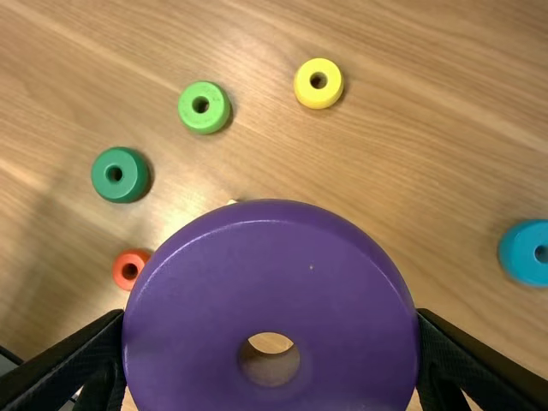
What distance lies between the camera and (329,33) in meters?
0.337

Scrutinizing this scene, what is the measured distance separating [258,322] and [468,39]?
1.211ft

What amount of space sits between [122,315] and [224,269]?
0.030 meters

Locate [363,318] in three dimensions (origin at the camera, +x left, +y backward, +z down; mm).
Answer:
(-23, -79, 27)

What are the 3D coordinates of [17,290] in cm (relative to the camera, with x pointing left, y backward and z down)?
(27.9, -36.5, 9.3)

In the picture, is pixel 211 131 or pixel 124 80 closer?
pixel 211 131

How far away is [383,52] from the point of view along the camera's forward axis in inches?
13.05

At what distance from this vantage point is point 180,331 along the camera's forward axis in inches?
3.19

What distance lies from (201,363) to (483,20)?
15.69 inches

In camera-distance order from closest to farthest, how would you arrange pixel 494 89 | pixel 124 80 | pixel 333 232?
pixel 333 232, pixel 494 89, pixel 124 80

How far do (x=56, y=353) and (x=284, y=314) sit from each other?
4.8 cm

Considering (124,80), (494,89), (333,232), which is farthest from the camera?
(124,80)

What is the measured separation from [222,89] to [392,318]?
30.4cm

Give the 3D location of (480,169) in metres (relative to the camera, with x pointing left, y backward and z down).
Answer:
(-0.207, -0.322, -0.036)

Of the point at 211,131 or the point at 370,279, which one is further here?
the point at 211,131

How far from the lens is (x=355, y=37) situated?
0.334 metres

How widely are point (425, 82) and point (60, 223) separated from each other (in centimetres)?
41.2

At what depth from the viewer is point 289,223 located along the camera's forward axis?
7.7 centimetres

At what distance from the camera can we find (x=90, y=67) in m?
0.362

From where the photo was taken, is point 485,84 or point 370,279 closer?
point 370,279

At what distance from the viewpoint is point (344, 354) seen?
8.1 centimetres

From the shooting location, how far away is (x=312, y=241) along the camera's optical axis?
0.077 meters

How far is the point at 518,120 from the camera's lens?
319 millimetres
